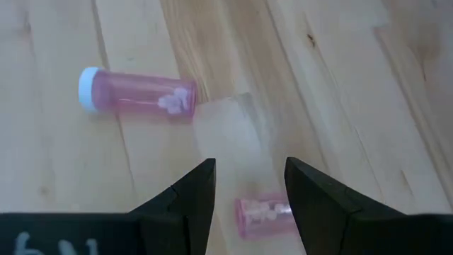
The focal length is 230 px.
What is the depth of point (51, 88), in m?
0.15
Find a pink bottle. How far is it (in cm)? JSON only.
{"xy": [112, 91], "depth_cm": 13.6}
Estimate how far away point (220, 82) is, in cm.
15.8
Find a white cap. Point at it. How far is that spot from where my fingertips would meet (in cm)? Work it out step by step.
Where the fingertips would meet: at (252, 167), depth ≈ 10.9 cm
White cap: at (87, 76), depth ≈ 12.5 cm
Ahead = object depth − fingertip depth = 12.5 − 10.9 = 1.6 cm
Right of the fingertips ≈ -8.9 cm
Down from the fingertips ≈ -4.7 cm
Distance = √(ahead² + right² + down²) = √(1.6² + (-8.9)² + (-4.7)²) = 10.2 cm
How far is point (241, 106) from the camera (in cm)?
15.6
